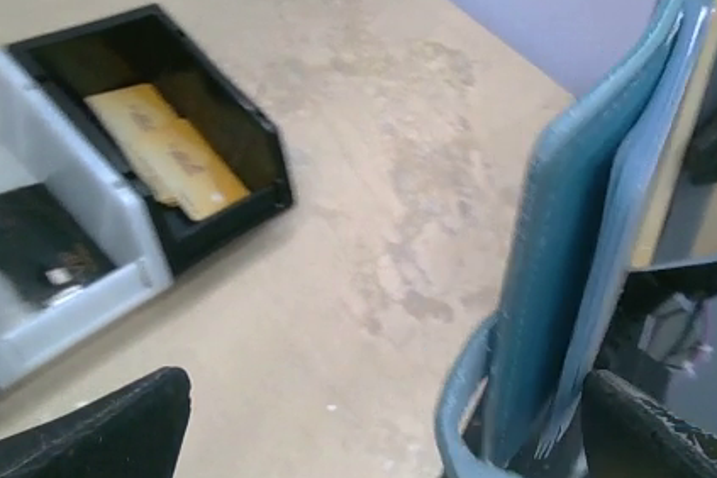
Query: How far to go forward till I'm level with the tan credit card @ (178, 155) in mm? Roughly is fine.
Result: Roughly 342 millimetres.
Query: In order to align with the tan credit card @ (178, 155), should the arm translate left or right?
Result: The tan credit card @ (178, 155)? left.
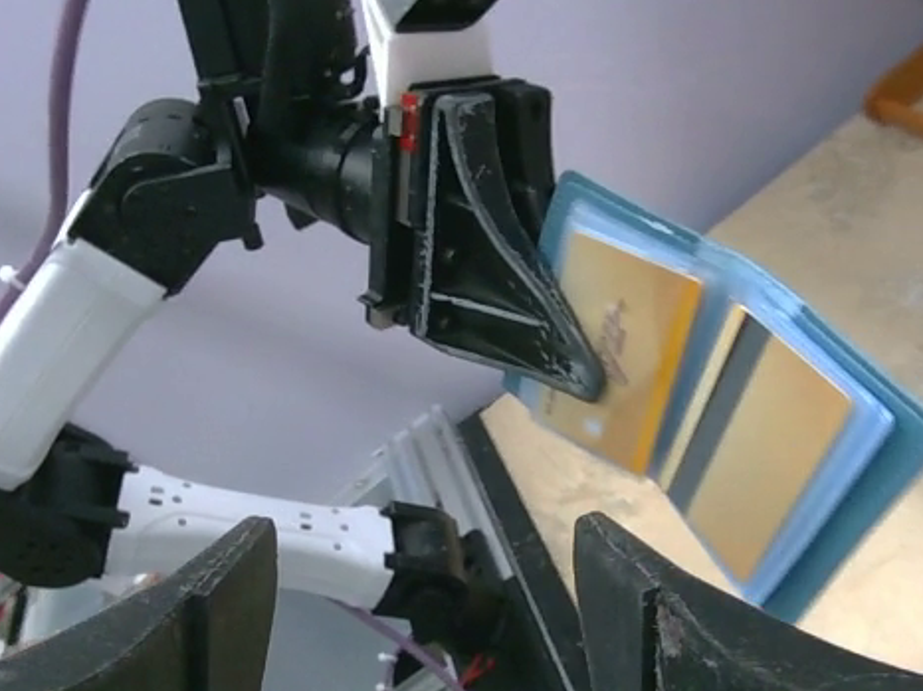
Query: How far to go forward till I'm level with the tan credit card @ (634, 303) in mm? Roughly is fine.
Result: Roughly 127 millimetres.
Query: In order to align with the tan credit card @ (634, 303), should the arm translate left or right?
Result: The tan credit card @ (634, 303)? right.
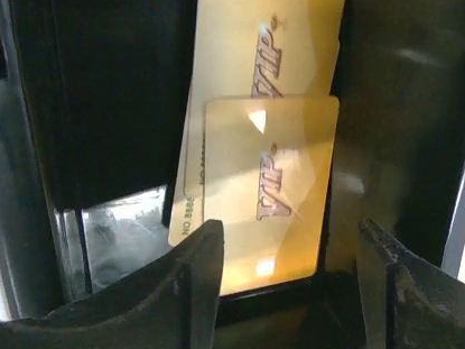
Query: How far to go forward till I'm level with the pale credit card @ (269, 146) in mm? Roughly is fine.
Result: Roughly 34 millimetres.
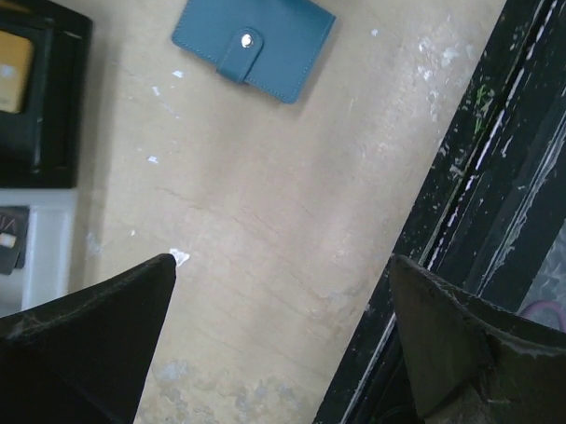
Query: How far to go forward till I'm level with the black card @ (13, 216) in mm? Roughly is fine.
Result: Roughly 101 millimetres.
